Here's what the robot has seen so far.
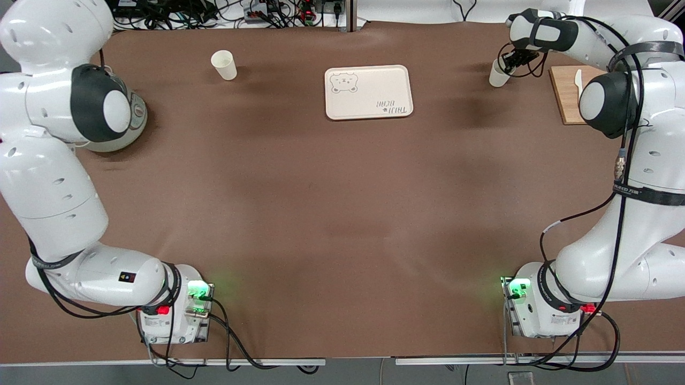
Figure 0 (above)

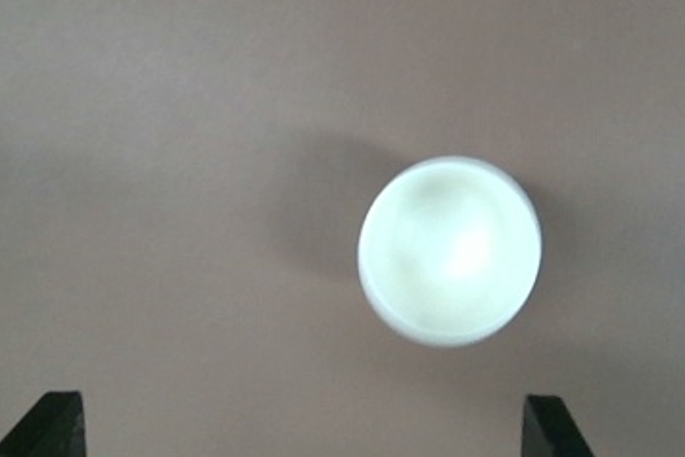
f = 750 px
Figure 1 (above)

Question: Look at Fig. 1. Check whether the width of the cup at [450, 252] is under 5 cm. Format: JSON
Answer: {"value": false}

